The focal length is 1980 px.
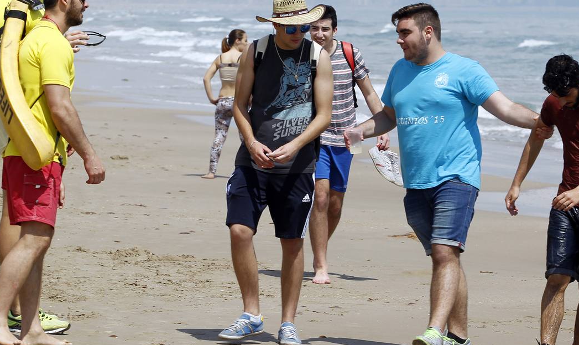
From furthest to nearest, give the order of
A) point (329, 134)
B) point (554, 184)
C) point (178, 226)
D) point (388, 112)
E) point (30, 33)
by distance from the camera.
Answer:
1. point (554, 184)
2. point (178, 226)
3. point (329, 134)
4. point (388, 112)
5. point (30, 33)

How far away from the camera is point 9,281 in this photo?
8862mm

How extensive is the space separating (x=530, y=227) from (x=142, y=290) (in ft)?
21.9

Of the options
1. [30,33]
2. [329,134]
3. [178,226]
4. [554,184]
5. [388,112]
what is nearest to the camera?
[30,33]

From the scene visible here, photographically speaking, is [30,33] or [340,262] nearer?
[30,33]

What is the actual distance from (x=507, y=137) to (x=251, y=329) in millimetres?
23255

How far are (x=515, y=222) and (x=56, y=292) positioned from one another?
7.65 meters

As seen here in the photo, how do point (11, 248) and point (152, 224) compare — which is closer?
point (11, 248)

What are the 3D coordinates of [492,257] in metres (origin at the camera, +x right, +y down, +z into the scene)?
(1.66, 0.69, 16.18)

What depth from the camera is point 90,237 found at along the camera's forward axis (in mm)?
15590

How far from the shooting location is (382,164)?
13.3 metres

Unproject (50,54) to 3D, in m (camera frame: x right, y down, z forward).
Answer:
(-1.08, -0.53, 8.93)

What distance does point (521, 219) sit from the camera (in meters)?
19.1

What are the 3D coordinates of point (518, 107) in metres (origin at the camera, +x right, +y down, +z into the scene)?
(1.13, -0.32, 9.77)

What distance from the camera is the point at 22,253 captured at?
8876 millimetres

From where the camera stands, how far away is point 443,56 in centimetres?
1021

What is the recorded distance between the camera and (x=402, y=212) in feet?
63.8

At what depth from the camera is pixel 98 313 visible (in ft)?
36.5

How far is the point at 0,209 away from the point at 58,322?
6.78 m

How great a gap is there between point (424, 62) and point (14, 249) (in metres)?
2.49

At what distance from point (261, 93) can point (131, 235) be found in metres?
6.03

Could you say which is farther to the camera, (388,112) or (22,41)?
(388,112)

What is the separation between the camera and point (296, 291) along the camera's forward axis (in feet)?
34.0
